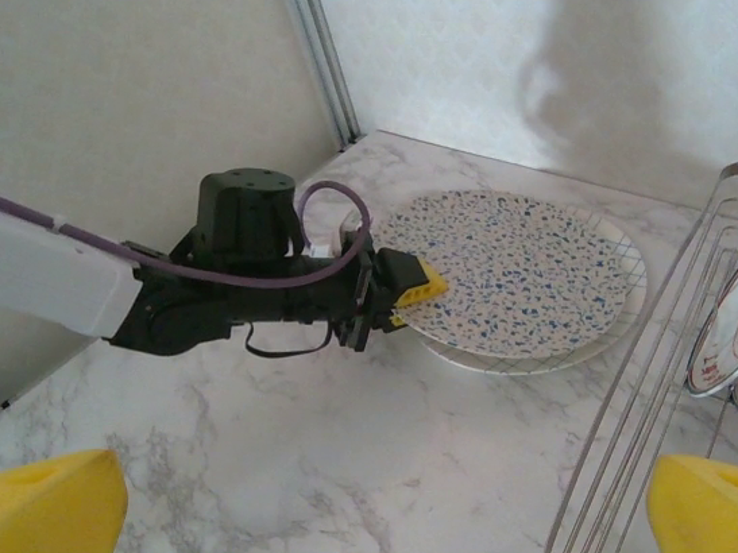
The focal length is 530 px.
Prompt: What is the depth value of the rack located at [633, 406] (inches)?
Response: 17.2

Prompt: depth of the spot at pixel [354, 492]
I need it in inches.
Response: 17.7

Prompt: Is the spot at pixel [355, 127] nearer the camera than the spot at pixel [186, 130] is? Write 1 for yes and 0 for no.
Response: 0

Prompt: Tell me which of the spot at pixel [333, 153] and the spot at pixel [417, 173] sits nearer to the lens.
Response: spot at pixel [417, 173]

